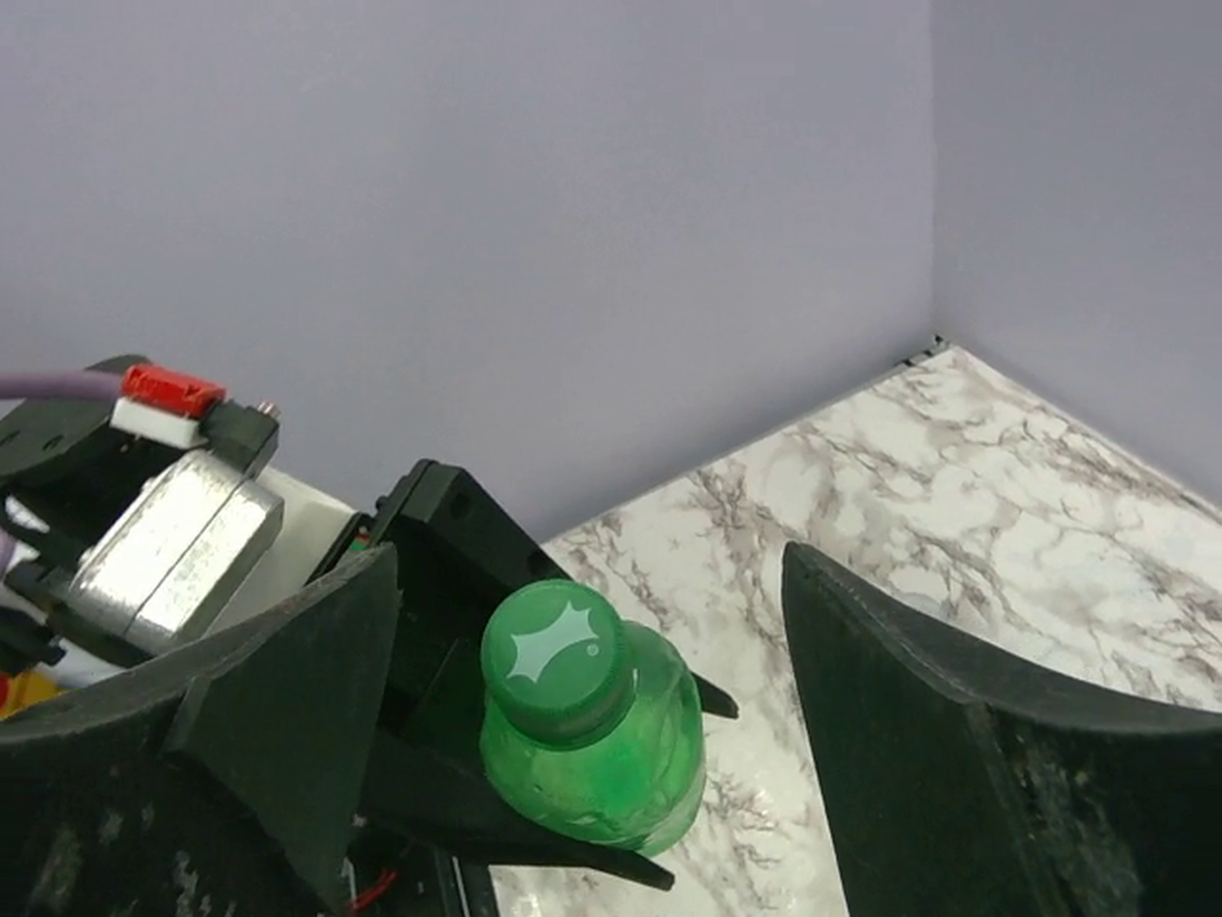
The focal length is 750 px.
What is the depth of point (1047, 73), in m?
0.64
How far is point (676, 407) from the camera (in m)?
0.87
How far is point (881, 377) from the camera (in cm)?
91.9
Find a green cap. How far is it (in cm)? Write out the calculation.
Location: (558, 667)
Edges: (557, 581), (557, 744)
Span in pixels = 744 − 581 = 163 px
Actual span ≈ 3.2 cm
Distance = focal length × actual span ÷ span in pixels = 750 × 3.2 ÷ 163 = 14.7 cm
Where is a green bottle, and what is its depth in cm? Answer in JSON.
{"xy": [592, 740], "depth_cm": 15.9}
